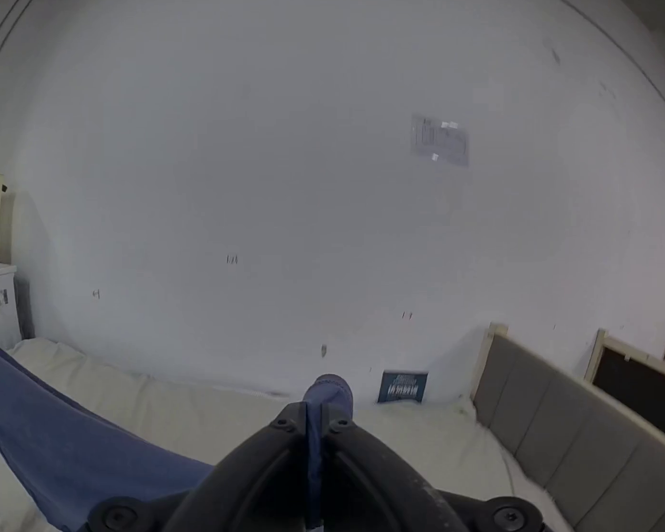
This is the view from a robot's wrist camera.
Q1. i need the depth for the surface at (331, 368)
A. 26.5 centimeters B. 91.9 centimeters C. 14.2 centimeters D. 49.3 centimeters
A1. B

Q2. Depth of the surface at (415, 401) from the viewer?
A. 90.8 centimeters B. 178.4 centimeters C. 350.4 centimeters
A2. A

Q3. The surface at (157, 111) from the surface at (198, 253), distance?
A. 107.8 centimeters B. 189.5 centimeters C. 34.9 centimeters D. 61.3 centimeters
A3. D

Q4. Less than 200 centimeters between the lens and the surface at (114, 222)?
A. No B. Yes
A4. B

Q5. What's the range from the camera to the surface at (157, 111)?
A. 40.0 centimeters B. 19.6 centimeters C. 81.4 centimeters D. 9.7 centimeters
A5. C

Q6. What's the as-the-crow-flies distance from the surface at (246, 141) to the surface at (109, 217)?
A. 33.0 centimeters B. 63.5 centimeters
A6. B

Q7. Estimate the distance between the camera and the surface at (246, 141).
A. 10.5 centimeters B. 21.1 centimeters C. 42.2 centimeters D. 84.6 centimeters
A7. D

